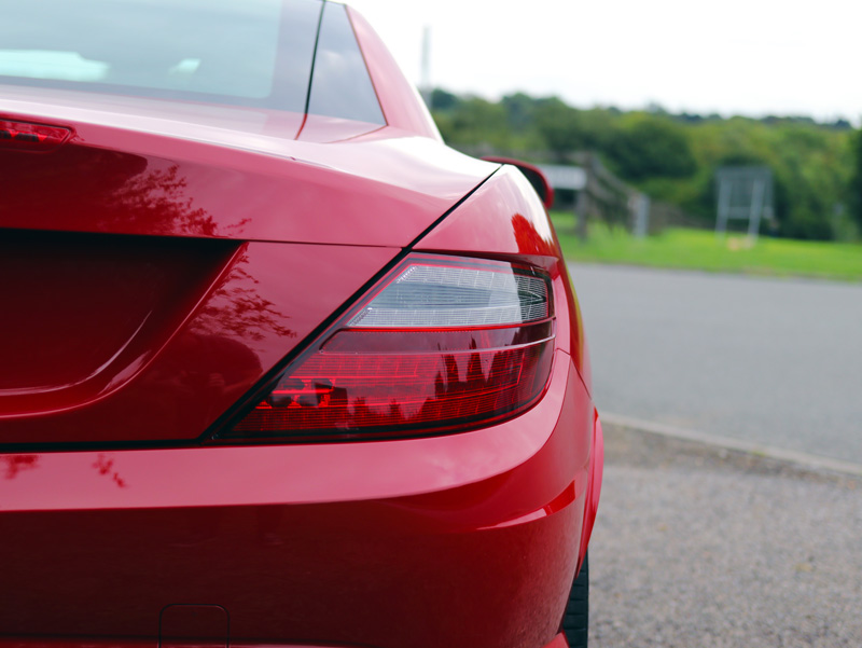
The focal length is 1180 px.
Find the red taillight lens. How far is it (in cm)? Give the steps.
Location: (418, 355)
Endpoints: (218, 436), (551, 306)
Span in pixels = √((551 - 218)² + (436 - 306)²) = 357 px
True span ≈ 42.0 cm
Distance from the camera = focal length · true span / span in pixels = 1180 · 42.0 / 357 = 138.8 cm
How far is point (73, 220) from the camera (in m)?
1.30
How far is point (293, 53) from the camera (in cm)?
188.7
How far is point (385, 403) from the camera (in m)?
1.37
